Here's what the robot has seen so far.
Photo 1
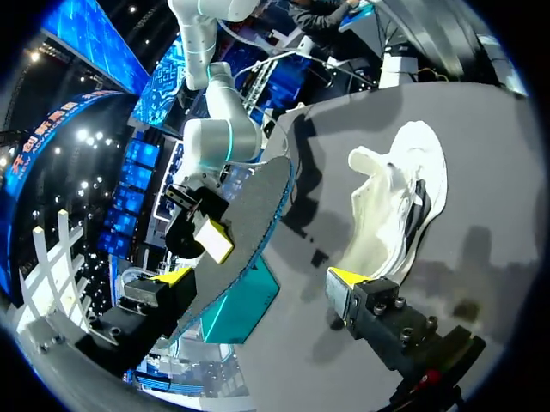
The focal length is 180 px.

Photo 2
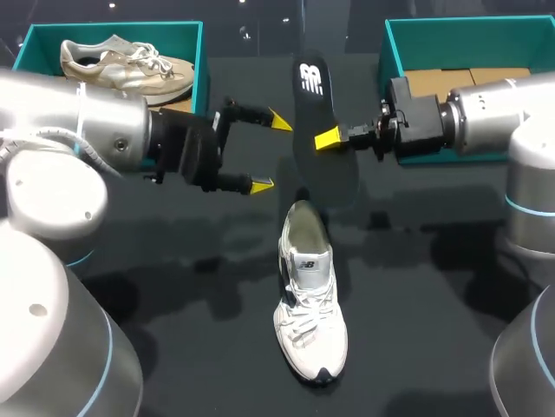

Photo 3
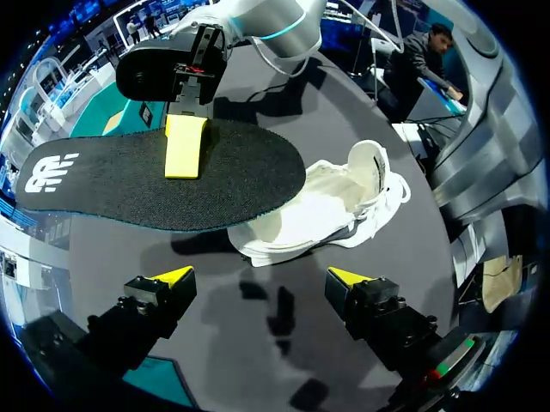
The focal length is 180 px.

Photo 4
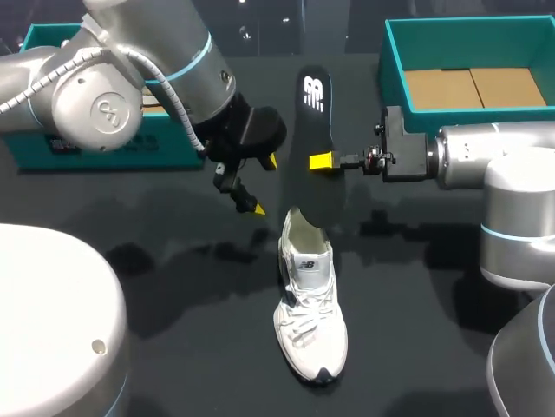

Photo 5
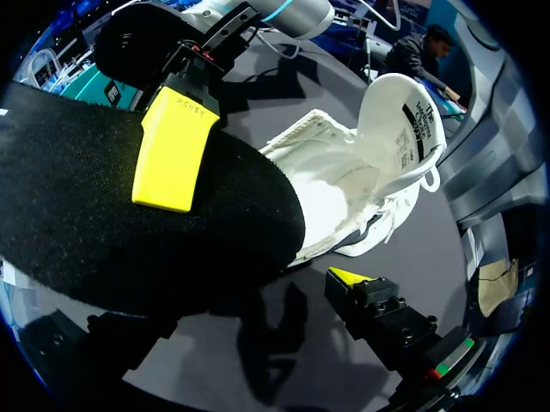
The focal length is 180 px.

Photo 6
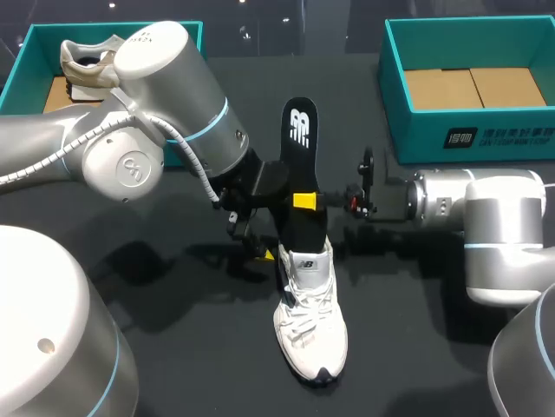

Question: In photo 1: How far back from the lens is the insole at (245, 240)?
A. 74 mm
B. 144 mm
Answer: B

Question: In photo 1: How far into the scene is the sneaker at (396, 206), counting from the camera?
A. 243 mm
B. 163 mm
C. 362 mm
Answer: B

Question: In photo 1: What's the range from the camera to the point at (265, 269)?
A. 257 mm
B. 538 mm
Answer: B

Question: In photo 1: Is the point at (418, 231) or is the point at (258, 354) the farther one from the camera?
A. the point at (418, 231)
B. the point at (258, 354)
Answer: B

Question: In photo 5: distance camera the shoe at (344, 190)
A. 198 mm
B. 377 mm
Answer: A

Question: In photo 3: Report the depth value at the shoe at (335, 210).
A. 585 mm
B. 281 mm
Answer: B

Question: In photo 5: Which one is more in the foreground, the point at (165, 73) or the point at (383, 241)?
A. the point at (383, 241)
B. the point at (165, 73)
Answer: B

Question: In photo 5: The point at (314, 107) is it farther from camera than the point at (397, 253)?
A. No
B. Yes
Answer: B

